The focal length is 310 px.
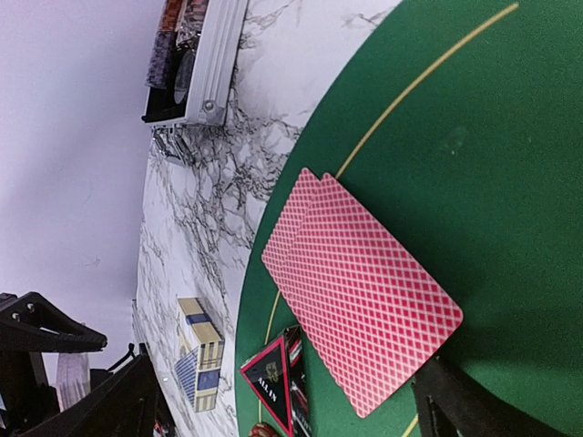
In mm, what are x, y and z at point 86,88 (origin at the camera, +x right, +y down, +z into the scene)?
(-330, -213, 423)

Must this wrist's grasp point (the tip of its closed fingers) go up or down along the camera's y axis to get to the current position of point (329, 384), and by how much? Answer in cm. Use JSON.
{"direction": "down", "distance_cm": 2.9}

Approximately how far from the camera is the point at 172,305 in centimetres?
35.2

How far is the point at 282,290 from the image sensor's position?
16.6 centimetres

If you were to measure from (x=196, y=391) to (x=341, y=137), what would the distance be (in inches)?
9.18

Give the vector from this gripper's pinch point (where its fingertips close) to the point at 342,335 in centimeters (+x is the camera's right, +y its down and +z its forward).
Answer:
(2.3, -0.2, 2.9)

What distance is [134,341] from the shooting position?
25.23 inches

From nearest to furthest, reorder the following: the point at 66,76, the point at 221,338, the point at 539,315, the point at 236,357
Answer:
the point at 539,315, the point at 236,357, the point at 221,338, the point at 66,76

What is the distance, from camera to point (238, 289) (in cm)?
21.4

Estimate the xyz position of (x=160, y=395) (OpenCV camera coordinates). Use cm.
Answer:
(-20.6, 30.0, 44.0)

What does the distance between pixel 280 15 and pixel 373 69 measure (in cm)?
10.5

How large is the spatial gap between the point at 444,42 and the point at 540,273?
84 millimetres

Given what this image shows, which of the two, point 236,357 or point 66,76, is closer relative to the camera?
point 236,357

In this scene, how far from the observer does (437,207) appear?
0.097 metres

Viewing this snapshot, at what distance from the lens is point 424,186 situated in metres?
0.101

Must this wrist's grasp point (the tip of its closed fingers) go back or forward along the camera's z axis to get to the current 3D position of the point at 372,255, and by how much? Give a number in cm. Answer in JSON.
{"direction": "forward", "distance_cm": 2.0}

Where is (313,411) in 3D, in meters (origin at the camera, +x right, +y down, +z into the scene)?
(0.016, 0.103, 0.142)

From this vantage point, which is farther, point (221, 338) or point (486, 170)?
point (221, 338)

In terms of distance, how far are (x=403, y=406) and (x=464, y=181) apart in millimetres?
86

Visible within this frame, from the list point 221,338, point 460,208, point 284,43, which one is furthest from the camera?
point 221,338

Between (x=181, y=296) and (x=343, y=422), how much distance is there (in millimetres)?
242

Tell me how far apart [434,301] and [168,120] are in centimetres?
26.0

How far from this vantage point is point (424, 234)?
101 millimetres

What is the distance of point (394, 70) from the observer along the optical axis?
11.0cm

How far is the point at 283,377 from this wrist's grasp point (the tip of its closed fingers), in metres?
0.062

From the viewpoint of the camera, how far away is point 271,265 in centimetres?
17.6
